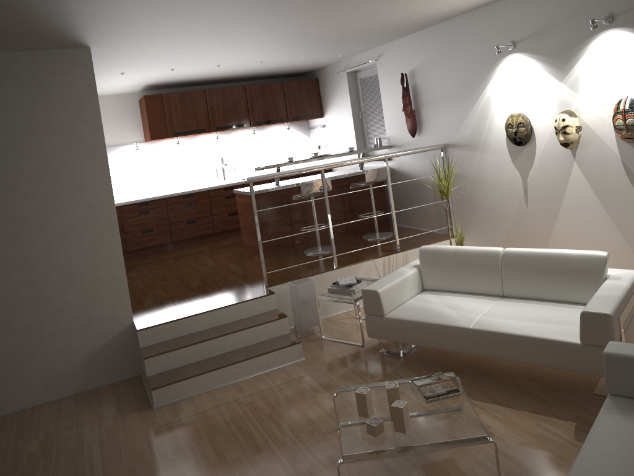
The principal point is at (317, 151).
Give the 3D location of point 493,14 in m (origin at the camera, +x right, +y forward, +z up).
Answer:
(1.66, 5.12, 1.29)

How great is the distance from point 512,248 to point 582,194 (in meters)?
0.89

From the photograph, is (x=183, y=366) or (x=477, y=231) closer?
(x=183, y=366)

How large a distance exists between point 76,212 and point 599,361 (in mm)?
3923

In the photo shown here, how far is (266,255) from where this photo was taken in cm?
649

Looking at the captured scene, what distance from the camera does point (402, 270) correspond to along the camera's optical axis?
4563 millimetres

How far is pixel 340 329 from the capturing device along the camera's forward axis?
16.4 ft

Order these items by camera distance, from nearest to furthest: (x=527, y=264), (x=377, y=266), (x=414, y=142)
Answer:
(x=527, y=264) < (x=377, y=266) < (x=414, y=142)

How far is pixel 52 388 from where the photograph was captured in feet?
14.3

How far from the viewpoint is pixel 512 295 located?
13.4 ft

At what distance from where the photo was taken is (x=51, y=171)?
4395 mm

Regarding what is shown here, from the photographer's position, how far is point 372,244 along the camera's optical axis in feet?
20.6

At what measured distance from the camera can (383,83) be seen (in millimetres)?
7003

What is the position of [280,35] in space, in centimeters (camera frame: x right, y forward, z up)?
(-35, 520, 111)

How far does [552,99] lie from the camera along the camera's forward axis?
4647mm

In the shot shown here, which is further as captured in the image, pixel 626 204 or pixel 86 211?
pixel 86 211

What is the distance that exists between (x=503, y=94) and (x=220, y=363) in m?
3.47

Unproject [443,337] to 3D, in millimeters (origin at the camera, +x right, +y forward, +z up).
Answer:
(887, 3799, -1304)

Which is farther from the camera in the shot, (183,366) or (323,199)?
(323,199)

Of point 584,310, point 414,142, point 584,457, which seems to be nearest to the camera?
point 584,457

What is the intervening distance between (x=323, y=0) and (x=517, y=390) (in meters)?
3.00

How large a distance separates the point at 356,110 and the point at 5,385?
5339 mm

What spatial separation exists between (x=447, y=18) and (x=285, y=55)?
2.00 meters
